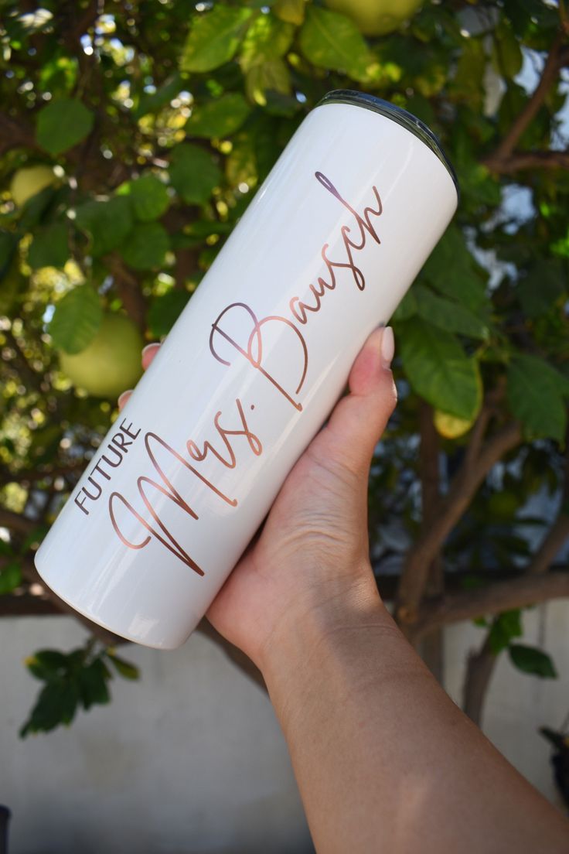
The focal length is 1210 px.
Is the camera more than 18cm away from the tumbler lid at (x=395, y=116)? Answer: Yes
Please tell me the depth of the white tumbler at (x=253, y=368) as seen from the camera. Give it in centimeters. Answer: 42.2cm
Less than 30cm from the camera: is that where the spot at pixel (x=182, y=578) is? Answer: No
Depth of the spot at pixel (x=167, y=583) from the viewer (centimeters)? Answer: 42.7cm
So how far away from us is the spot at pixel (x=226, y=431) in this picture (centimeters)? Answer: 42.3cm
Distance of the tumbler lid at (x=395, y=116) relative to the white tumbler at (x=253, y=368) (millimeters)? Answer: 101mm
